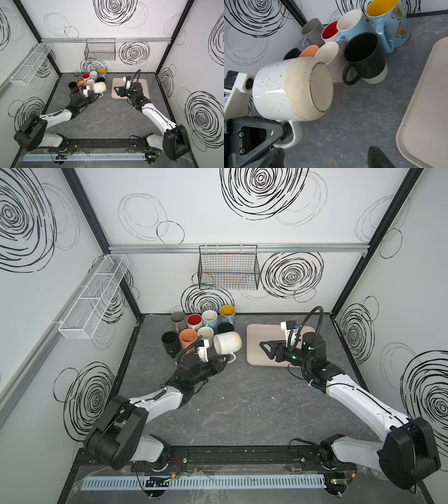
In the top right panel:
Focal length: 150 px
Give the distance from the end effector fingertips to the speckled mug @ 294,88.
Around 0.105 m to the speckled mug @ 294,88.
